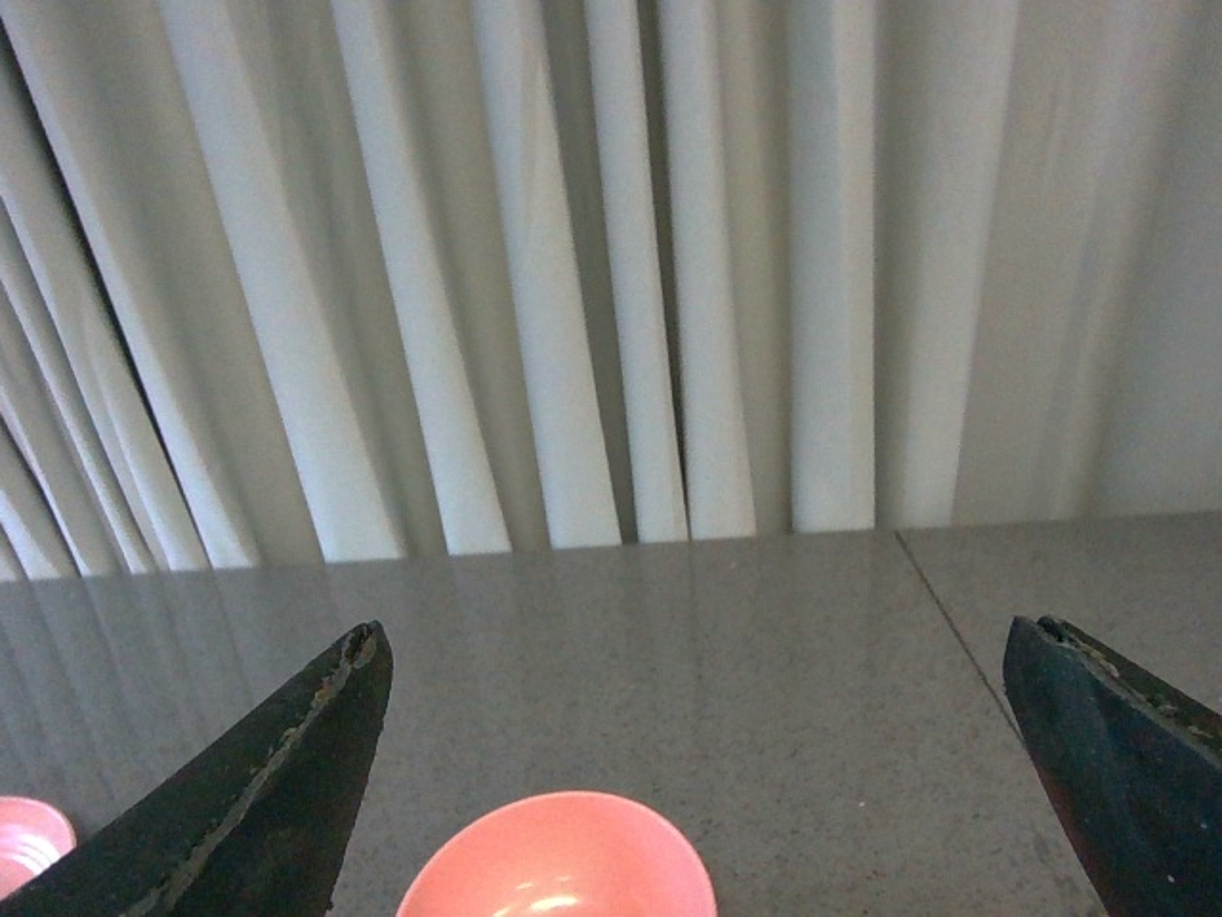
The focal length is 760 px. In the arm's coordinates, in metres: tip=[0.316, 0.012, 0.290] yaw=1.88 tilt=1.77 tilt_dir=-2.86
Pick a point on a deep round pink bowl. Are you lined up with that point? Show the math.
Deep round pink bowl: at (562, 854)
Going straight down, the gripper lands: below the image
Gap right in the image ≈ -0.060 m
Gap up in the image ≈ 0.206 m
Image right, in the arm's axes = (cos(yaw), sin(yaw)) = (cos(1.88), sin(1.88)) = (-0.304, 0.953)
Image up, in the arm's axes = (-sin(yaw), cos(yaw)) = (-0.953, -0.304)
Move = gap right · image right + gap up · image up = -0.060 · (-0.304, 0.953) + 0.206 · (-0.953, -0.304) = (-0.178, -0.120) m
Goal = tip + move = (0.316, 0.012) + (-0.178, -0.120) = (0.138, -0.108) m
Distance to move = √((-0.178)² + (-0.120)²) = 0.215 m
Lined up (within 0.02 m)? 0.215 ≥ 0.02, so no
